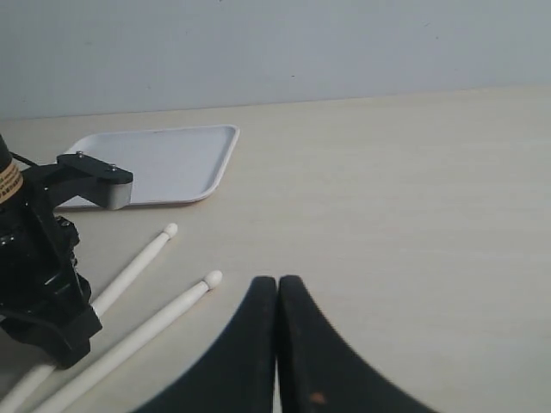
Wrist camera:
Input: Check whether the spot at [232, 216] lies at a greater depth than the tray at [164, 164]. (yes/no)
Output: No
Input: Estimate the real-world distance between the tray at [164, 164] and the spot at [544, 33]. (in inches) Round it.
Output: ~22 inches
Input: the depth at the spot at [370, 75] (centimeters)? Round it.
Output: ~66 centimeters
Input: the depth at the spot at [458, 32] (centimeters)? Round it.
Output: ~60 centimeters
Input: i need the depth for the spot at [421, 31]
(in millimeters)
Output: ~609 millimeters
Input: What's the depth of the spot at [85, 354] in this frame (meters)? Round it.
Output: ~0.33 meters
